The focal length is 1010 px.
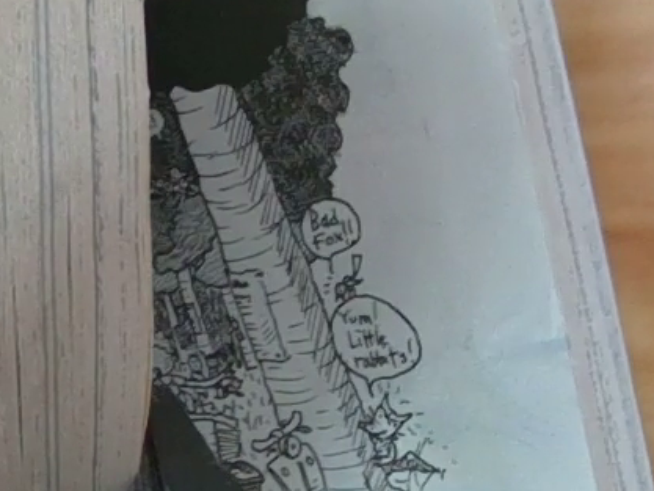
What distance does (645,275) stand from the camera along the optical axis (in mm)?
154

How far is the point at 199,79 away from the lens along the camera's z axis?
6.63 inches

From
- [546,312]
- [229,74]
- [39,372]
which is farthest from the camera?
[229,74]

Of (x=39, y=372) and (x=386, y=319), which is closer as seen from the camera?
(x=39, y=372)

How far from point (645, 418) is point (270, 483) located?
54 mm

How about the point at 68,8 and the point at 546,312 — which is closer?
the point at 68,8

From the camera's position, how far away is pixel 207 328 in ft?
0.535

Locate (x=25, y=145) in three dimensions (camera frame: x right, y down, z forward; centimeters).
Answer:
(-2.9, -1.0, 9.5)

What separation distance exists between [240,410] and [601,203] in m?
0.060

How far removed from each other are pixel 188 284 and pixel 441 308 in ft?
0.137

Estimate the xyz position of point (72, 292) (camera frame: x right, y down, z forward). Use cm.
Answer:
(-2.4, 0.4, 9.5)

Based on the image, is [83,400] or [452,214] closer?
[83,400]

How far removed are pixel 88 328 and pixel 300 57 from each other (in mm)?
79

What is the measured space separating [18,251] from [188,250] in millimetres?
73

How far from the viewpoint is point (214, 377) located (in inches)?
6.40

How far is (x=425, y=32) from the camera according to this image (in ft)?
0.511

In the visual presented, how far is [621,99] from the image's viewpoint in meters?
0.151

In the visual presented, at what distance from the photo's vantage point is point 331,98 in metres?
0.160

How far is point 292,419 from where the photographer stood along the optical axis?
15.8cm

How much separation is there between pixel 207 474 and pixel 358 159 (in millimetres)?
66

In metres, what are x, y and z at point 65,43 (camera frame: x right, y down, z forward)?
(-0.026, -0.020, 0.099)

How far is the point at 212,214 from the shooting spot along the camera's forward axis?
165 mm

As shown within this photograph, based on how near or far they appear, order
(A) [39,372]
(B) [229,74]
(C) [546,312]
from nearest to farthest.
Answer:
1. (A) [39,372]
2. (C) [546,312]
3. (B) [229,74]
